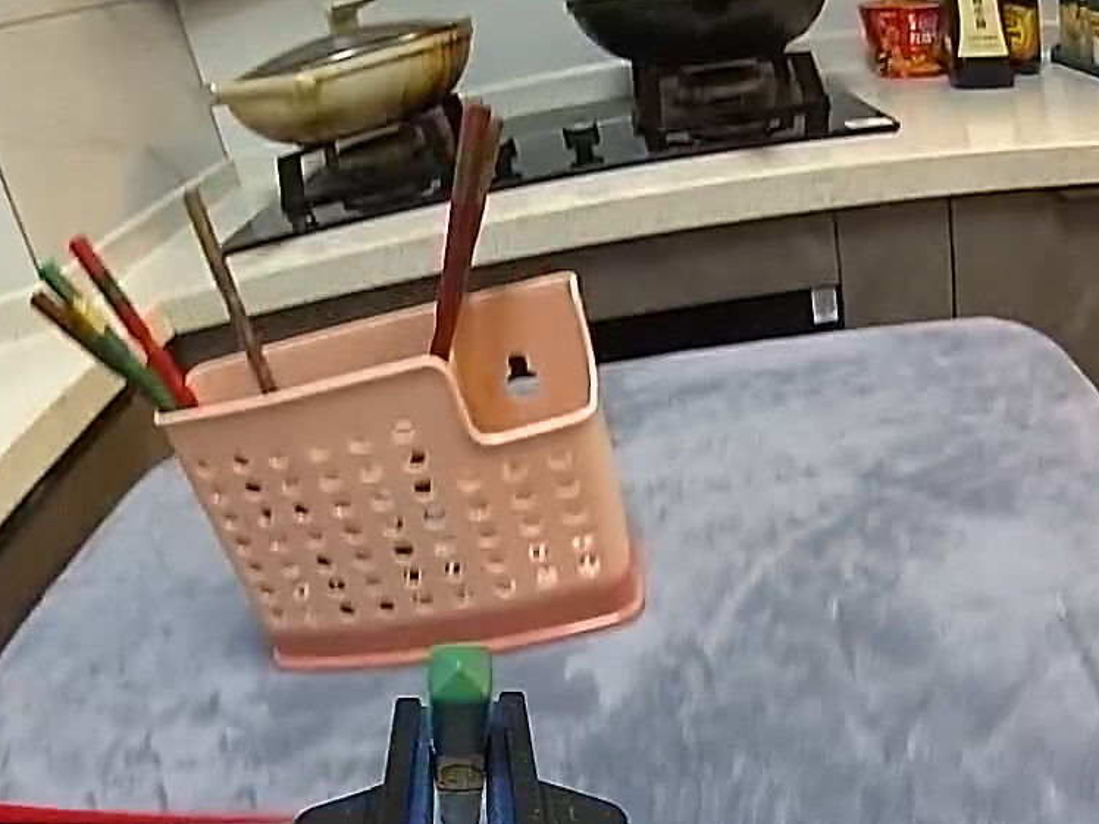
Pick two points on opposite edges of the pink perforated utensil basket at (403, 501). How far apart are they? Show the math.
Actual size ~ 17.9 cm
Edge pixels: (218, 535), (608, 443)
Size in the image = sqrt((608 - 218)**2 + (535 - 443)**2) = 401 px
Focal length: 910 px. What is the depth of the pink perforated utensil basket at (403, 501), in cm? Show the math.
Depth = focal length * actual size / size in the image = 910 * 17.9 / 401 = 40.6 cm
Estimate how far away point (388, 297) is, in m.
0.870
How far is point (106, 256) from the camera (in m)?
1.013
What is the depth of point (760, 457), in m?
0.480
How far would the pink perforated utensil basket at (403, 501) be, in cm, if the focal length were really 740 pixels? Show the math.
Depth = focal length * actual size / size in the image = 740 * 17.9 / 401 = 33.0 cm
